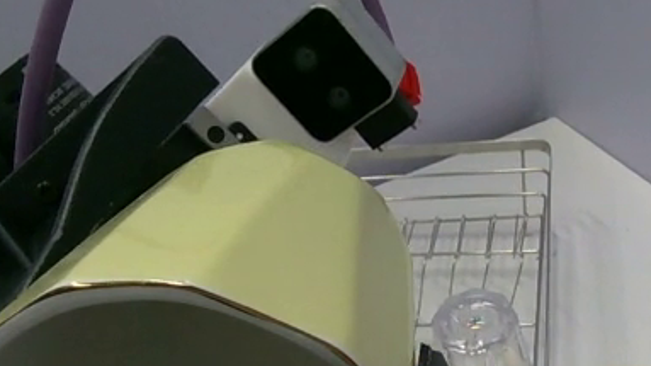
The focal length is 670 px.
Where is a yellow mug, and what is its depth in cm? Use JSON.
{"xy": [249, 285], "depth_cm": 11.0}
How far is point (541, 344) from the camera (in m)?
0.64
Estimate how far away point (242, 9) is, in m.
0.74
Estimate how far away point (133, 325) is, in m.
0.15
